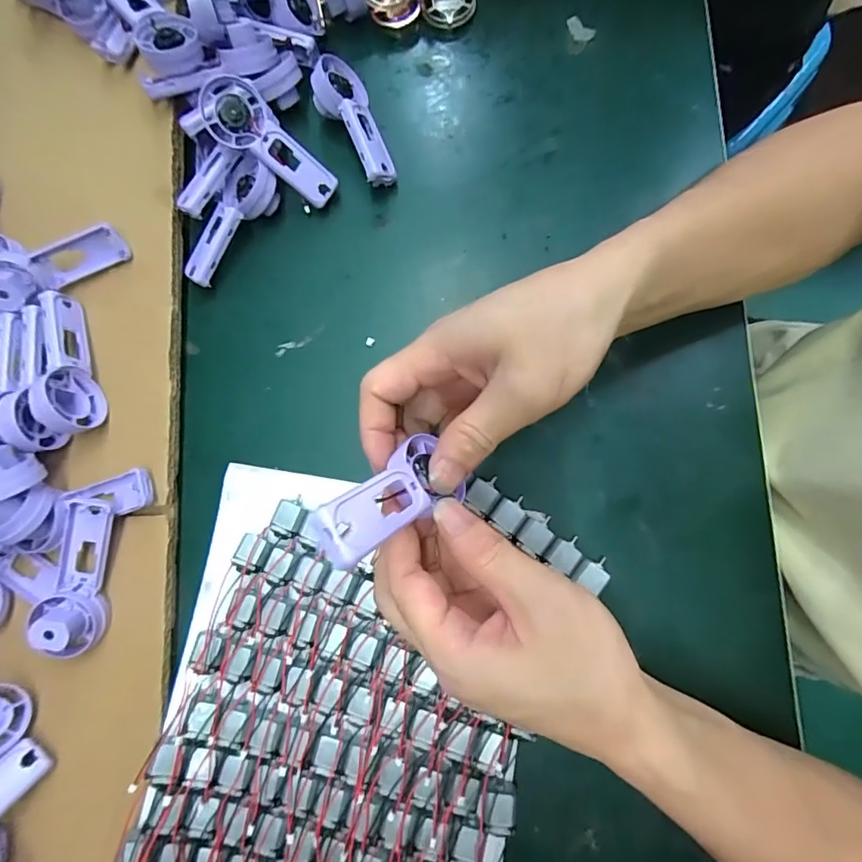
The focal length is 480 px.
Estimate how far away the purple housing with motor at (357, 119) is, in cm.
34.3
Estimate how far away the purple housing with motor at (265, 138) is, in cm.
32.8
